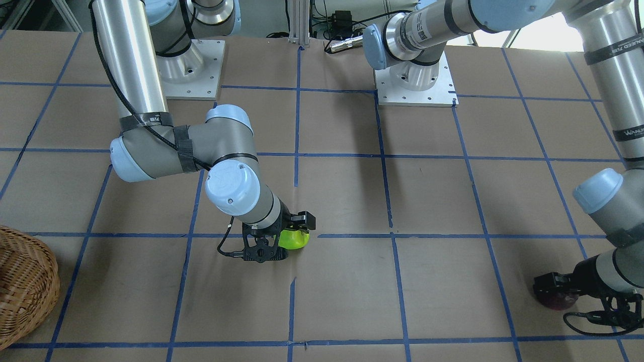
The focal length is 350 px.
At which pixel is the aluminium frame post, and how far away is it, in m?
(299, 33), 1.160 m
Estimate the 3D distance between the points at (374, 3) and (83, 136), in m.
2.066
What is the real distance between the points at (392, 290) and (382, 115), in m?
0.521
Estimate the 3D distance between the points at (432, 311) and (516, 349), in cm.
18.6
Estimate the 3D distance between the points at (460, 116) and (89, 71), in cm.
115.3
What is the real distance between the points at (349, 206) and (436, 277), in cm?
26.6
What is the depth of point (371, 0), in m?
2.401
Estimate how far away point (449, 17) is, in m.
0.682
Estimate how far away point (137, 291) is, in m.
0.771
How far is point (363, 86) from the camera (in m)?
1.109
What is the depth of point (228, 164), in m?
0.527
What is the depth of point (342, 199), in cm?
90.7
